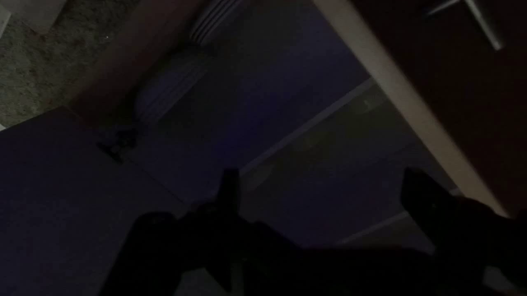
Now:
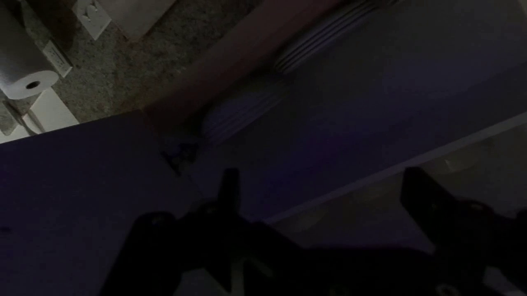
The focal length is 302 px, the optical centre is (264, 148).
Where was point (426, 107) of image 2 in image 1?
[343, 54]
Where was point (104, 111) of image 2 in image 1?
[33, 112]
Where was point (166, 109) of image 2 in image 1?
[92, 100]
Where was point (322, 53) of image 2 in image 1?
[239, 18]
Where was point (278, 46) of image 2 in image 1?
[186, 20]
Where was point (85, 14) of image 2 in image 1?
out of view
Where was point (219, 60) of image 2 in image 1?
[131, 42]
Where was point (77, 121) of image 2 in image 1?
[4, 127]
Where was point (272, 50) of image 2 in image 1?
[181, 24]
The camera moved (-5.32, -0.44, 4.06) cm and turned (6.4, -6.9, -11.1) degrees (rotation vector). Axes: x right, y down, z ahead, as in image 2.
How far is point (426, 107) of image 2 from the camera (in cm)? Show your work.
Match in image 1: (343, 54)
Lens distortion: small
Without the rotation = (343, 54) rotated by (-6.4, 6.9, 11.1) degrees = (394, 107)
Shift in x = 394 - 426 = -32 px
Pixels from centre = 394 - 264 = 130 px
Depth = (focal length × move right - pixels from centre × move ahead) / shift = (302 × (-5.32) - 130 × 4.06) / (-32) = (-1606.64 - 527.8) / (-32) = -2134.44 / (-32) = 66.7 cm
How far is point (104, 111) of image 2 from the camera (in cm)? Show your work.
Match in image 1: (33, 112)
Lens distortion: small
Without the rotation = (33, 112) rotated by (-6.4, 6.9, 11.1) degrees = (95, 111)
Shift in x = 95 - 104 = -9 px, too small to triangulate
Depth by eye ≈ 105.5 cm
